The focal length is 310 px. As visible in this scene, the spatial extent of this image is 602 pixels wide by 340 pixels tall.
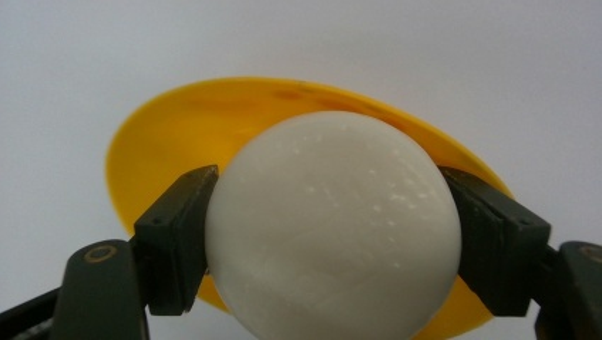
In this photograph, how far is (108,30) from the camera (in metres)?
0.149

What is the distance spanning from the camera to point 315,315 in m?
0.073

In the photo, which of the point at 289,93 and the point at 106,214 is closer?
the point at 289,93

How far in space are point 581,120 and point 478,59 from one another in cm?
4.8

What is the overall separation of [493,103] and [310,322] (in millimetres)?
116

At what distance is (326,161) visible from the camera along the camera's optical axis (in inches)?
2.88

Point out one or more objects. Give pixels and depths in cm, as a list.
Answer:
- white sheet (84, 56): 15.2 cm
- white ball (333, 226): 7.2 cm
- shallow yellow dish (170, 133): 10.6 cm

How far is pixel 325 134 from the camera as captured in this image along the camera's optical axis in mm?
74

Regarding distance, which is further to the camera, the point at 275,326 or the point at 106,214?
the point at 106,214

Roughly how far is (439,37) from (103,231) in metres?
0.190

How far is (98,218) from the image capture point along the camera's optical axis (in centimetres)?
16.4

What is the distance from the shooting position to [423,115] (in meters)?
0.134

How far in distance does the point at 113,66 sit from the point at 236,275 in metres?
0.132

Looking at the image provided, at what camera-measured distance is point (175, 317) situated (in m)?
0.164

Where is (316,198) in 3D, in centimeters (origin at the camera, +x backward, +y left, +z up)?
(-7.3, -0.4, -0.7)

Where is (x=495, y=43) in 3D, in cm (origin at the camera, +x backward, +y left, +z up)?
(-12.6, -8.0, 5.2)

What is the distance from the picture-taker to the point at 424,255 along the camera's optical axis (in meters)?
0.071

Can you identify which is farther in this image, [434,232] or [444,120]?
[444,120]
